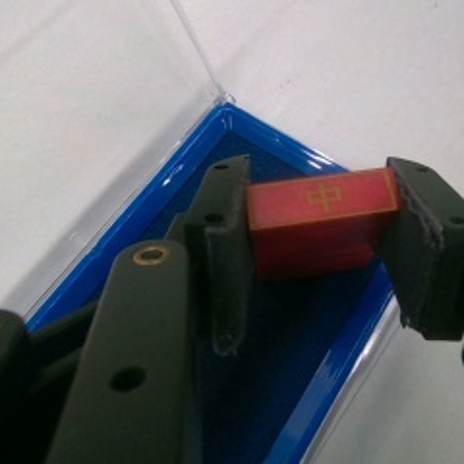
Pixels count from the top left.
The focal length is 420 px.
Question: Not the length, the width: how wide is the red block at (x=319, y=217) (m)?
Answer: Best guess: 0.034 m.

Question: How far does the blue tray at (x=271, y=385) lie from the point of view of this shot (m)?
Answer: About 0.113 m.

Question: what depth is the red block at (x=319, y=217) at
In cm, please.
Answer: The depth is 9.7 cm.

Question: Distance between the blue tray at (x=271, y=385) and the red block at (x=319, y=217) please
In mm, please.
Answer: Roughly 49 mm.

